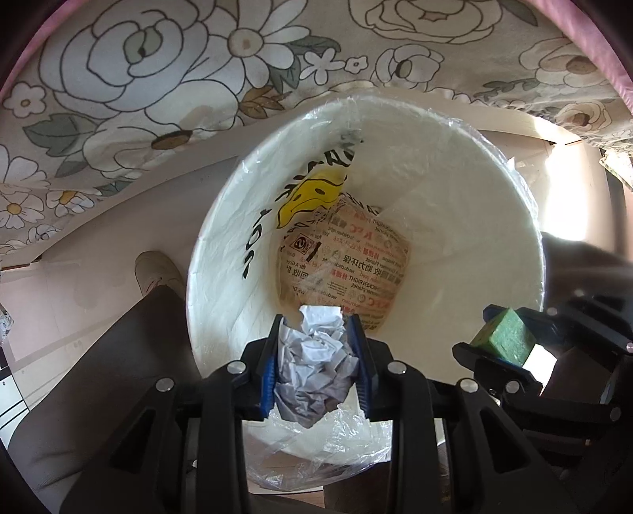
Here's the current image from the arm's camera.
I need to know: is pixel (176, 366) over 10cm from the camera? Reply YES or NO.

YES.

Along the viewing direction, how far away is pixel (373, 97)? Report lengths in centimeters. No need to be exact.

11

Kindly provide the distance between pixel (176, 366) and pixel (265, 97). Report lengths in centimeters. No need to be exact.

25

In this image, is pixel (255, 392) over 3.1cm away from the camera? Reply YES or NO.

YES.

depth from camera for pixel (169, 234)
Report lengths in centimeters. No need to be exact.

39

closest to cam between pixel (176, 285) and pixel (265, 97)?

pixel (265, 97)

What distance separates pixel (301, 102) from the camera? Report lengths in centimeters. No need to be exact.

13

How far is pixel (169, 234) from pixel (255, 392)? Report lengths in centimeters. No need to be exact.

43

